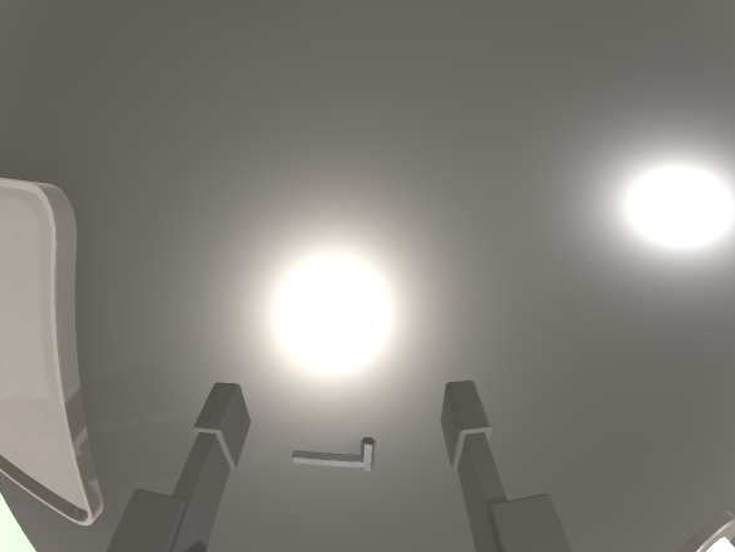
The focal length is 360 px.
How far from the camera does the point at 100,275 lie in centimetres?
14.7

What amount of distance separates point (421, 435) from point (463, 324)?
0.187ft

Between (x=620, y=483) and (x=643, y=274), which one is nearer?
(x=643, y=274)

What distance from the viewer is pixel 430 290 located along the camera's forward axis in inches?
5.77

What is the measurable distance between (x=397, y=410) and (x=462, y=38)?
167 mm

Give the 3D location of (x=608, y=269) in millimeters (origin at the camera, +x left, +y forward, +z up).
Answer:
(-113, 145, 4)

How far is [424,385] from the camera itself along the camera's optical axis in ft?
0.50

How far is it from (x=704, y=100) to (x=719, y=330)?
0.462ft

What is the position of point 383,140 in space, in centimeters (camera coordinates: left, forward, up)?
(-0.6, 13.7, 5.4)

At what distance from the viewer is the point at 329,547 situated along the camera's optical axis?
17.1 centimetres

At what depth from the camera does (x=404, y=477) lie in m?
0.16

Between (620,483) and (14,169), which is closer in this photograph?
(14,169)

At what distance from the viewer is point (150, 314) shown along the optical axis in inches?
5.88

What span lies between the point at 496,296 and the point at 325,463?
108 mm

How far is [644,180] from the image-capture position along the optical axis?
13.7cm

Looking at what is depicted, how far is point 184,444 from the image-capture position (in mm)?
161
